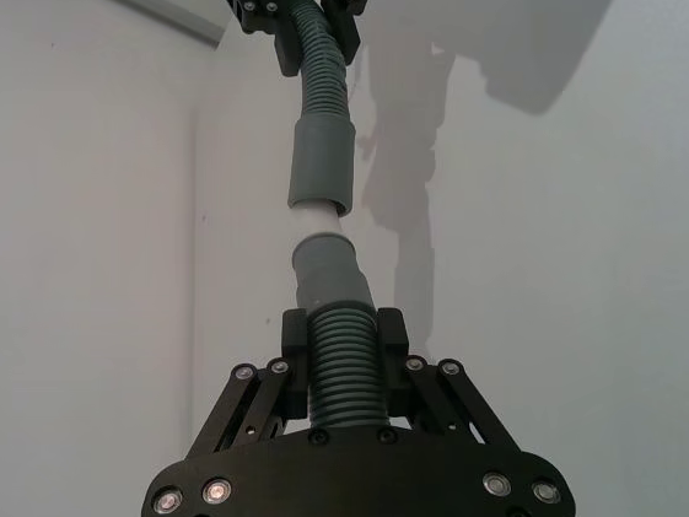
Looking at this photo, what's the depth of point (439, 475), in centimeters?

10.4 cm

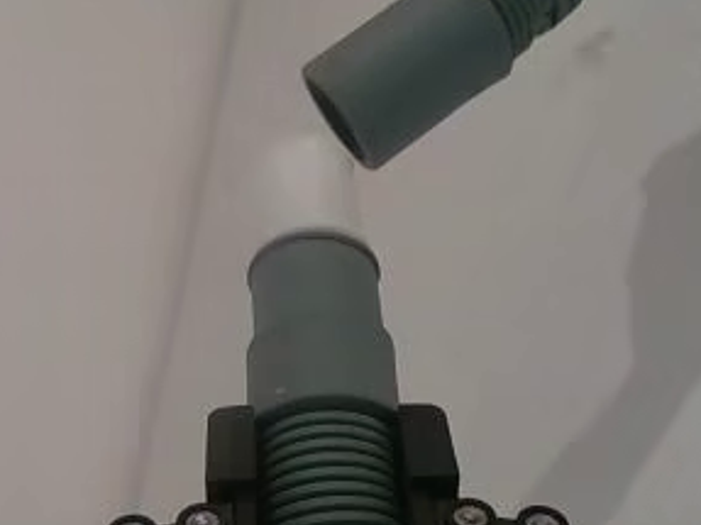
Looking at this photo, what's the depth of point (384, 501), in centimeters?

14.2 cm

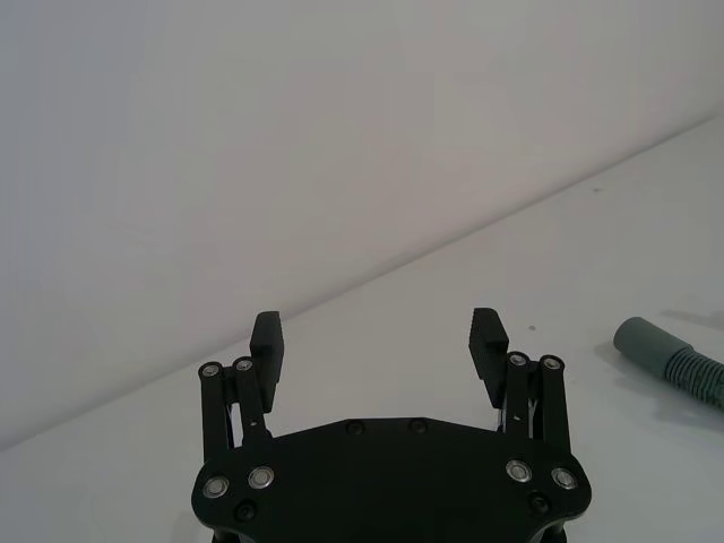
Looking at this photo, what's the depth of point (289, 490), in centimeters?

9.2 cm

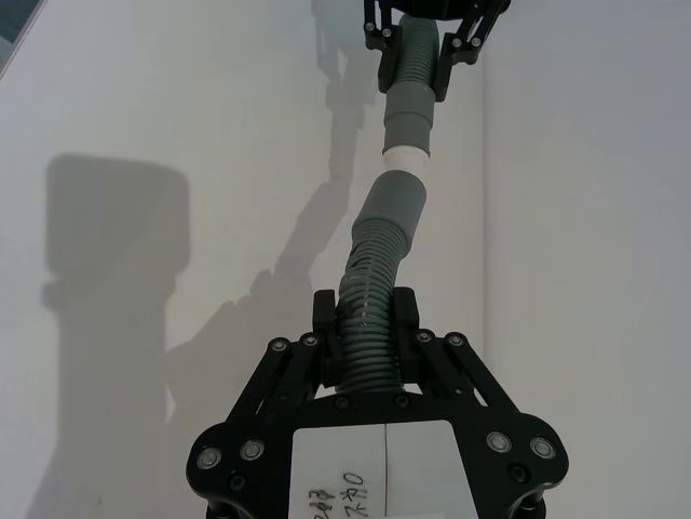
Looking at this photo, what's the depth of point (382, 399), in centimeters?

11.9 cm

